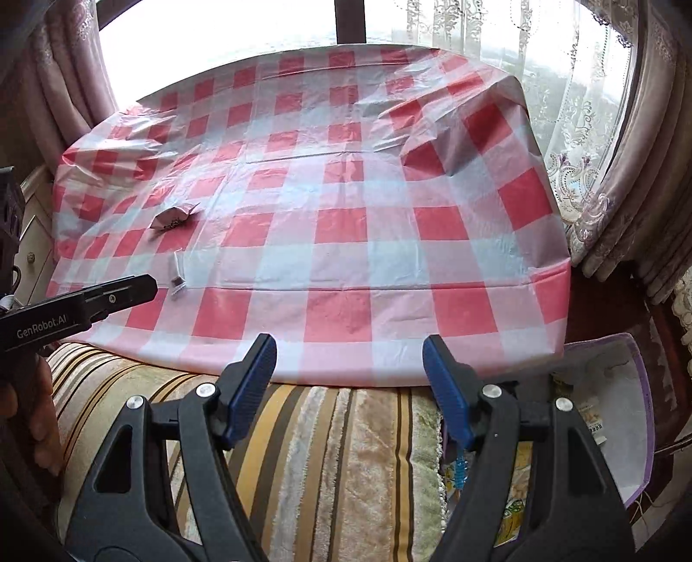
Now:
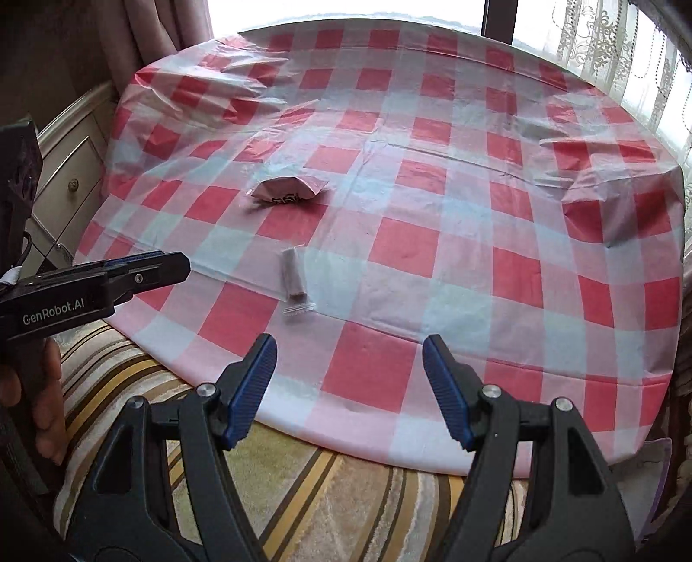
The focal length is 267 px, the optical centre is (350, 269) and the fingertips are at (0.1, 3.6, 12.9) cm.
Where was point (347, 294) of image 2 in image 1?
[206, 271]
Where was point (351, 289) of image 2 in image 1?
[208, 268]
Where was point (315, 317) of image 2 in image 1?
[188, 291]
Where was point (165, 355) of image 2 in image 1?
[108, 344]
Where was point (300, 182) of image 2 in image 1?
[178, 209]
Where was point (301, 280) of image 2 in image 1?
[178, 271]
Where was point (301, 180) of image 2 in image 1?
[178, 208]
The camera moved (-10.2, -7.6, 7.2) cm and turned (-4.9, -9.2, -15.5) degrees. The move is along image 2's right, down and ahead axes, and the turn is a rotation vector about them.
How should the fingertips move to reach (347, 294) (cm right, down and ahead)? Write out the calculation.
Match in image 1: (206, 271)
Lens distortion: too large to triangulate
Depth by eye ≈ 20.7 cm
Right of the camera = (x - centre x) · depth / focal length = (347 - 350) · 20.7 / 267 = -0.2 cm
Down from the camera = (y - centre y) · depth / focal length = (294 - 269) · 20.7 / 267 = 1.9 cm
From the fingertips = (right, down, depth) - fingertips = (-0.2, 1.9, 20.7) - (0.1, 3.6, 12.9) = (-0.3, -1.7, 7.8) cm
Between the fingers? no
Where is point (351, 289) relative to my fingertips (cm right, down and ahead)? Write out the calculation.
Match in image 1: (208, 268)
Lens distortion: too large to triangulate
Depth by eye ≈ 20.9 cm
Right of the camera = (x - centre x) · depth / focal length = (351 - 350) · 20.9 / 267 = 0.1 cm
Down from the camera = (y - centre y) · depth / focal length = (289 - 269) · 20.9 / 267 = 1.6 cm
From the fingertips = (right, down, depth) - fingertips = (0.1, 1.6, 20.9) - (0.1, 3.6, 12.9) = (0.0, -2.0, 8.0) cm
Between the fingers? no
